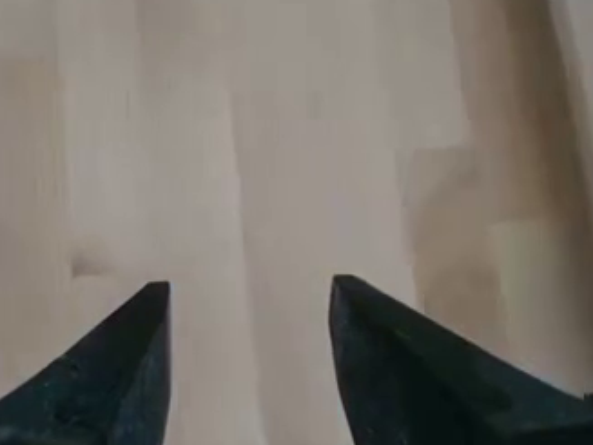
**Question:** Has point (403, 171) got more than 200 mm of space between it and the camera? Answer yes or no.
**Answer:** yes

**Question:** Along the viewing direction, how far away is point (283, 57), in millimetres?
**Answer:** 350

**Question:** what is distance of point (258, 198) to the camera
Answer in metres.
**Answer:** 0.332

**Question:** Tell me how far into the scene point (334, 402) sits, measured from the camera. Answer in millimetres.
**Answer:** 324

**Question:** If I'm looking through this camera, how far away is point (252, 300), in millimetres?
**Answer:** 322

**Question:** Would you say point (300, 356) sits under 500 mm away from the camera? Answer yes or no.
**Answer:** yes

